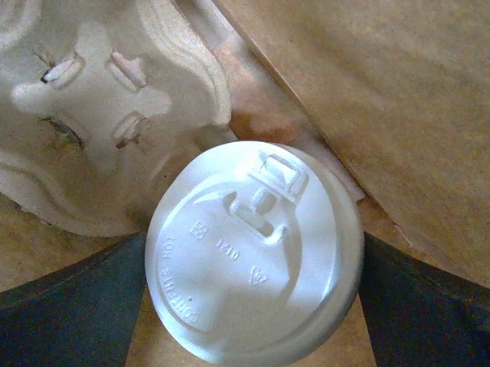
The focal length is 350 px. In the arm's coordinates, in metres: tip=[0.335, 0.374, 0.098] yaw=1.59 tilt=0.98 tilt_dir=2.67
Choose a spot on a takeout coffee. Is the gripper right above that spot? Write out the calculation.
Takeout coffee: pixel (253, 253)
Going straight down, the gripper lands at: (249, 239)
Offset right in the image ≈ -0.019 m
Offset up in the image ≈ 0.001 m
Image right, in the arm's axes = (cos(yaw), sin(yaw)) = (cos(1.59), sin(1.59)) = (-0.019, 1.000)
Image up, in the arm's axes = (-sin(yaw), cos(yaw)) = (-1.000, -0.019)
Move = offset right × image right + offset up × image up = -0.019 × (-0.019, 1.000) + 0.001 × (-1.000, -0.019) = (-0.001, -0.019) m
Goal = tip + move = (0.335, 0.374) + (-0.001, -0.019) = (0.334, 0.355) m
Length of the move = √((-0.001)² + (-0.019)²) = 0.019 m
Lined up (within 0.02 m)? 0.019 < 0.02, so yes
